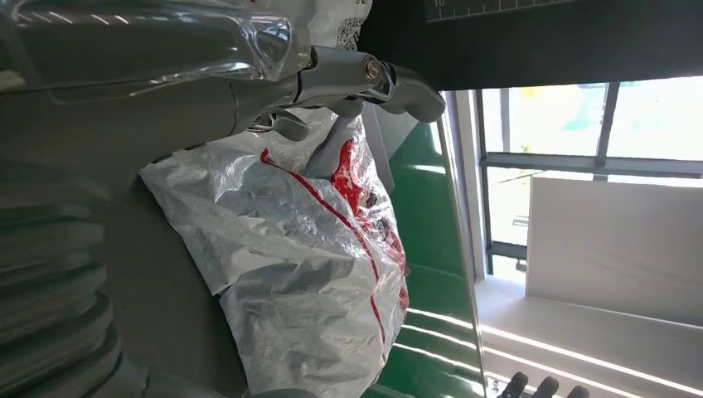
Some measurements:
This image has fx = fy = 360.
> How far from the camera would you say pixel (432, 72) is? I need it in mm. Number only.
304
